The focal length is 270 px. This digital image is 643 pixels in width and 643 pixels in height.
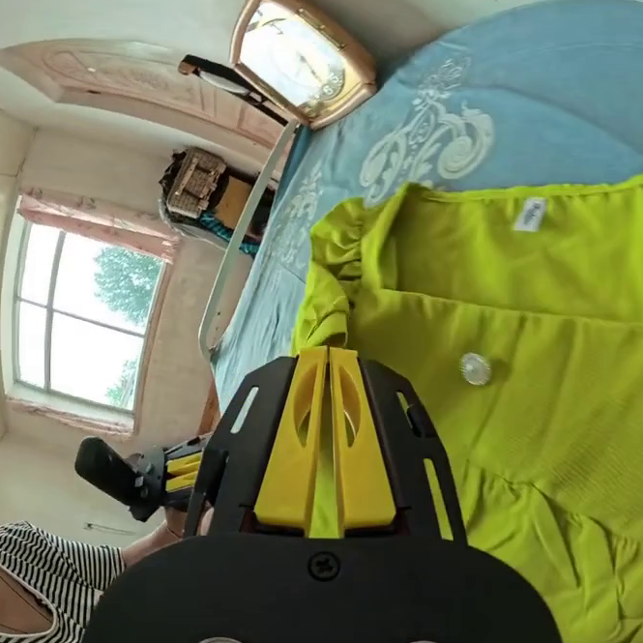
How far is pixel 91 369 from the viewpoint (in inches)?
121.43

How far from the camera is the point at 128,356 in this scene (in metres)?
3.258

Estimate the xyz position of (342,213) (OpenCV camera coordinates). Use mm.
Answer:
(28, -145, 351)

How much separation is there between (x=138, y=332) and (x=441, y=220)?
3970mm

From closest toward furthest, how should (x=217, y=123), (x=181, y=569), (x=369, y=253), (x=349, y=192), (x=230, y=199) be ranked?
(x=181, y=569)
(x=369, y=253)
(x=349, y=192)
(x=217, y=123)
(x=230, y=199)

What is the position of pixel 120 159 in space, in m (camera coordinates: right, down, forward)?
(-2.290, -1.955, 2.364)

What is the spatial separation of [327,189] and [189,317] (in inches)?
129.10

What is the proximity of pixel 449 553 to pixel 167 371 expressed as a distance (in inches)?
161.55

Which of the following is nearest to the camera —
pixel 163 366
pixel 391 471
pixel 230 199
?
pixel 391 471

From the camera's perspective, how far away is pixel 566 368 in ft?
0.369

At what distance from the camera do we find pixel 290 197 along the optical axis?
32.78 inches

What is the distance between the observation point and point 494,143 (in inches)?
8.59

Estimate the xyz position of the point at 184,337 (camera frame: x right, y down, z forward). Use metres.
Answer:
(-1.850, 0.180, 3.404)

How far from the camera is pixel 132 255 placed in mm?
2906

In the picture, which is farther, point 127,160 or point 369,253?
point 127,160

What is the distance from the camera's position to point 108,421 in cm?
325.9

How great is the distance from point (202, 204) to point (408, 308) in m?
2.455

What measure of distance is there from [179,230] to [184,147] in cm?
80.9

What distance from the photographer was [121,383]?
3.317m

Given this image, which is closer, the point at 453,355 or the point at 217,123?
the point at 453,355

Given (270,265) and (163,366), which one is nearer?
(270,265)

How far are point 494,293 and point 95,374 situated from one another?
459.3 cm

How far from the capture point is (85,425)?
3032 mm
